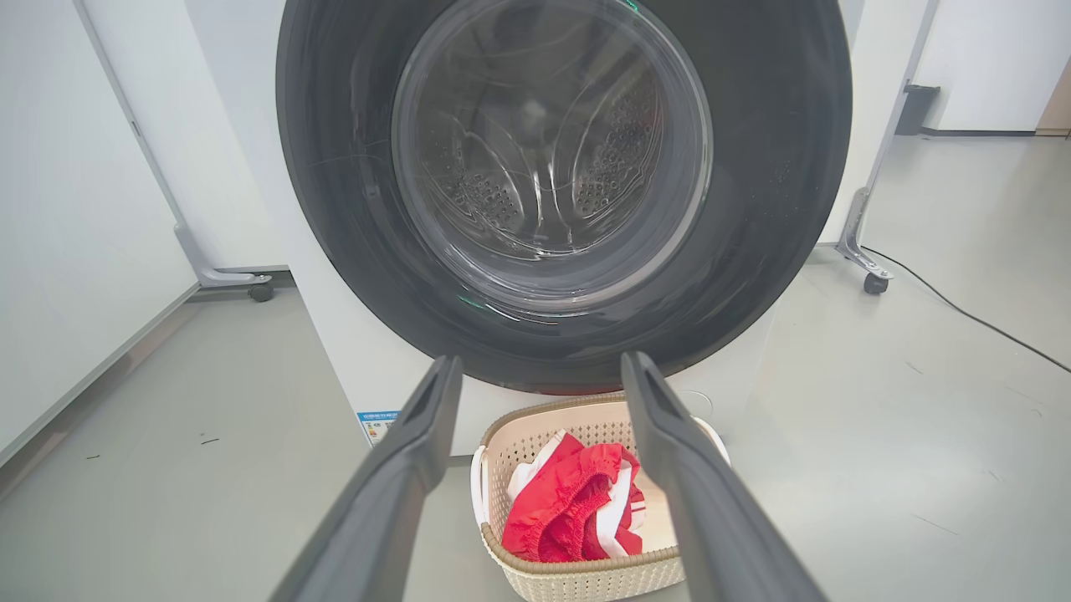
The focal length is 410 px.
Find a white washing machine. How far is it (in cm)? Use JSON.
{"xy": [548, 165], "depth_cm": 45.1}
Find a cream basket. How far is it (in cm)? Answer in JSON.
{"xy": [619, 578], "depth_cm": 37.8}
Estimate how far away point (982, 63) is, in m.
2.282
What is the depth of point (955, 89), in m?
2.399
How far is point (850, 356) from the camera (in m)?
0.823
